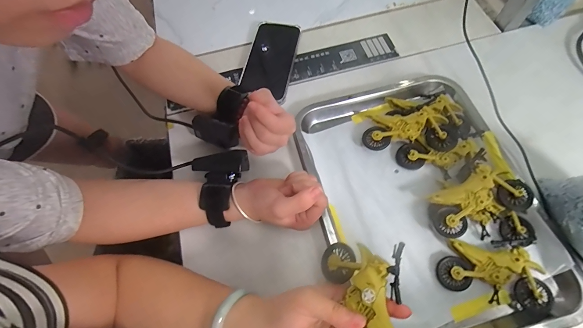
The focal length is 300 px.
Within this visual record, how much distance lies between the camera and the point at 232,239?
391 mm

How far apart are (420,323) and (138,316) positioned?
0.307 meters

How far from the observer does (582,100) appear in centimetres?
45.7

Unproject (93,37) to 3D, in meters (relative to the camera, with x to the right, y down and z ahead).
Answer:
(-0.256, -0.164, 0.384)

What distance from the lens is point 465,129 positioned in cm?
42.4

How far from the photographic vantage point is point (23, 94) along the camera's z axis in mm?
331

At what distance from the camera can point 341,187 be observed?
16.09 inches

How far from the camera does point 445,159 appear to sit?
0.397m

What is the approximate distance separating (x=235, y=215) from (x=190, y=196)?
0.060 meters

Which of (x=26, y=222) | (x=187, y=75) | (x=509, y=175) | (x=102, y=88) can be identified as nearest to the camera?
(x=26, y=222)

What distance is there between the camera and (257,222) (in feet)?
1.247

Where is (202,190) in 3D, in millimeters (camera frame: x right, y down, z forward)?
(-109, 33, 365)

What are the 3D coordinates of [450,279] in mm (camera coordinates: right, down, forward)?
(183, 133, 342)

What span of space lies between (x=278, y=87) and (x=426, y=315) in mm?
367

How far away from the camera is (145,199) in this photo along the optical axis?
35.7 cm

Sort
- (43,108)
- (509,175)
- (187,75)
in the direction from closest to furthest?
(509,175) < (187,75) < (43,108)

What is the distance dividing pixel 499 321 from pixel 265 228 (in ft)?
0.948

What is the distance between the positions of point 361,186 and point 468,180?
0.130 metres

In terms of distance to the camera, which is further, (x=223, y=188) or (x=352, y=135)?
(x=352, y=135)

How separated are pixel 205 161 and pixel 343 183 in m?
0.189

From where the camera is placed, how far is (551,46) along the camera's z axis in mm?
503

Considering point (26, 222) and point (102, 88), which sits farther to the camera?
point (102, 88)

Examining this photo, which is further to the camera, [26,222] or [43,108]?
[43,108]
